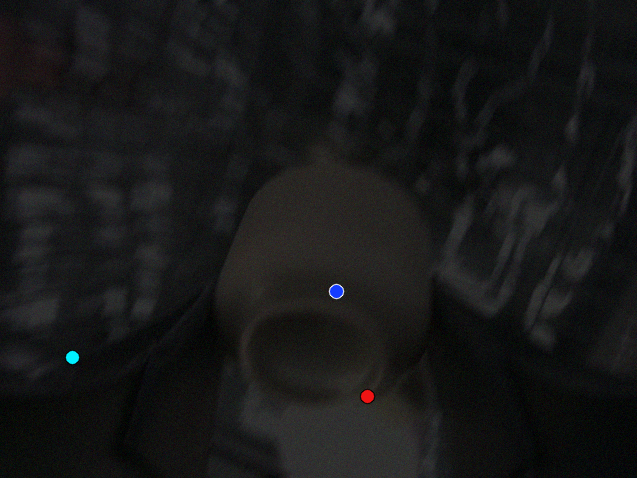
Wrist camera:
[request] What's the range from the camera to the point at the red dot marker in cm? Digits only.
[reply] 12.1
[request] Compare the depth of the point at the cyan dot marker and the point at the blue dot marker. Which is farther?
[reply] point at the cyan dot marker
